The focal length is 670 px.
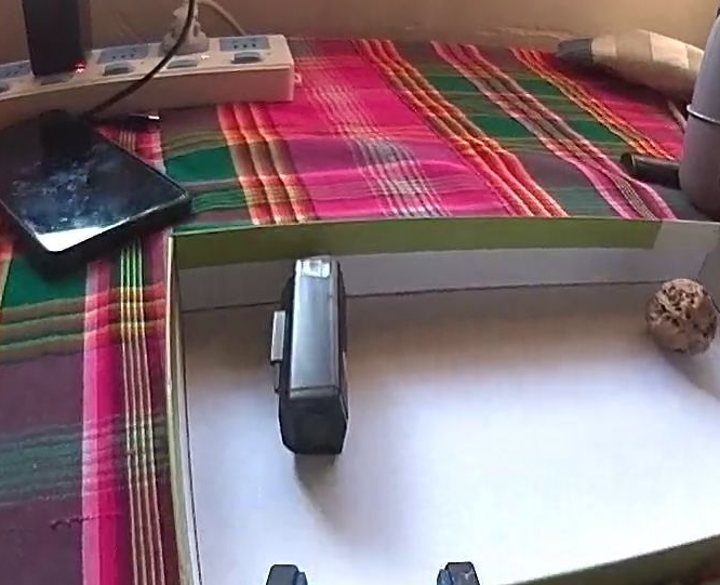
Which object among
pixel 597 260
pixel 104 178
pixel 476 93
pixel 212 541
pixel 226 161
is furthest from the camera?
pixel 476 93

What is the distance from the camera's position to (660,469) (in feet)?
0.672

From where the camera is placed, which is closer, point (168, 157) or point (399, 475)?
point (399, 475)

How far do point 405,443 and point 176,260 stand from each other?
10.3cm

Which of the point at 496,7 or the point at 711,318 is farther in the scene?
the point at 496,7

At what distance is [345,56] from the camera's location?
0.508 m

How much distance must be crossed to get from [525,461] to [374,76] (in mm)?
351

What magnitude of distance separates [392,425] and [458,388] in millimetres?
30

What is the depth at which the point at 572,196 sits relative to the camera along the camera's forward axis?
354 mm

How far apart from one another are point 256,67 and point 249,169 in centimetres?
10.3

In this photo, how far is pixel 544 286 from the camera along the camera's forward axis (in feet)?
0.905

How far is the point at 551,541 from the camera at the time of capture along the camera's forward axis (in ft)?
0.591

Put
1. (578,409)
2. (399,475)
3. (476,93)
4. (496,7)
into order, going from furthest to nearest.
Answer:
(496,7) → (476,93) → (578,409) → (399,475)

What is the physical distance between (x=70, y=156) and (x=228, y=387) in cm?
19.0

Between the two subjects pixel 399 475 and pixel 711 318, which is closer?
pixel 399 475

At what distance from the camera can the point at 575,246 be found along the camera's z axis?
26.7 cm

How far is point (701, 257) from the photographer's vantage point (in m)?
0.287

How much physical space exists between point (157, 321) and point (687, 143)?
304 mm

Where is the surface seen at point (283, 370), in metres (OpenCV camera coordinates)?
(-0.022, 0.023, 0.194)

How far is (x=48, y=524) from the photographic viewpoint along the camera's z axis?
0.562ft

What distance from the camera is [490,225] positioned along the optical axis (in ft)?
0.830

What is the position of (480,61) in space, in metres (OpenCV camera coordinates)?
(0.100, -0.200, 0.541)

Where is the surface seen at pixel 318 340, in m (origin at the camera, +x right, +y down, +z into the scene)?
(-0.012, 0.014, 0.199)
